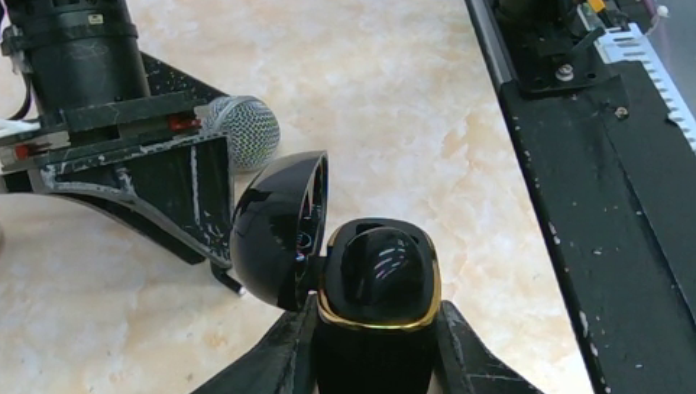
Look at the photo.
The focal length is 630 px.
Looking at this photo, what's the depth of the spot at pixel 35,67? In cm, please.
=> 31.5 centimeters.
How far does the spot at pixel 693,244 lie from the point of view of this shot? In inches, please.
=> 14.8 inches.
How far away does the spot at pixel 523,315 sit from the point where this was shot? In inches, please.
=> 14.2 inches.
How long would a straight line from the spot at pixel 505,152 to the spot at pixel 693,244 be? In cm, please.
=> 13.6 centimeters.
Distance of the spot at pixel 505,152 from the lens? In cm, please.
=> 44.3 centimeters.
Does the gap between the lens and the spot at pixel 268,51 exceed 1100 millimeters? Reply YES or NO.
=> NO.
